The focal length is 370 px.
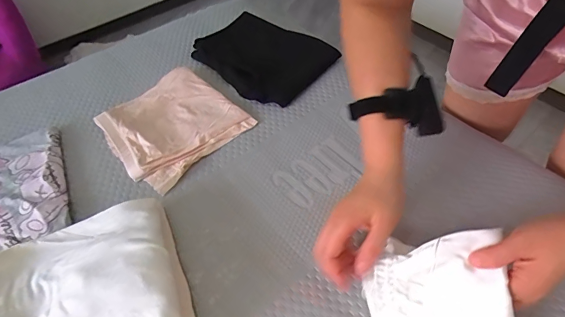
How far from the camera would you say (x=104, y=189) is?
1.858 ft

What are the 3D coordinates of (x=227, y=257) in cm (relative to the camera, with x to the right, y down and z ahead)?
(-6.9, 12.4, 48.4)

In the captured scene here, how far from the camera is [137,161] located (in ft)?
1.861

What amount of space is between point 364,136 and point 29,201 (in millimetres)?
460

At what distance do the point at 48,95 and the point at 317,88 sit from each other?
493 mm

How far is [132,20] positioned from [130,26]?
59mm

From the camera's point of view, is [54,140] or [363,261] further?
[54,140]

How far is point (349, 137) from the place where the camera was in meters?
0.592

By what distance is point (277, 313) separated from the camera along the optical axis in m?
0.437

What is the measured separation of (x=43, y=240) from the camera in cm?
46.5

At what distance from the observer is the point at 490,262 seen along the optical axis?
35.1 centimetres

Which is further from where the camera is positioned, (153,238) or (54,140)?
(54,140)

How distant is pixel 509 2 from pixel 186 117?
0.519 m

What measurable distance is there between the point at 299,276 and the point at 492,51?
1.377ft

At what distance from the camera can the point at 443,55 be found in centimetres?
82.0

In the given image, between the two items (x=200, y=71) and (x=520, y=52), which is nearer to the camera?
(x=520, y=52)

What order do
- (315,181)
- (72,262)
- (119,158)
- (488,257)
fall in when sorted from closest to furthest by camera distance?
1. (488,257)
2. (72,262)
3. (315,181)
4. (119,158)

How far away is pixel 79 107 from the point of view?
69.3 centimetres

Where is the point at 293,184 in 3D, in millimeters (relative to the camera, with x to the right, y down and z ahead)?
(17, 38, 551)

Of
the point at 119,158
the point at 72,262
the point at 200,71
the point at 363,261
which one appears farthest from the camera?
the point at 200,71

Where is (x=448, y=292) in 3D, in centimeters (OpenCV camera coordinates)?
(16.6, 13.4, 37.1)

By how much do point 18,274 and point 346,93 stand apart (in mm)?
522

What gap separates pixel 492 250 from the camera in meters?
0.350
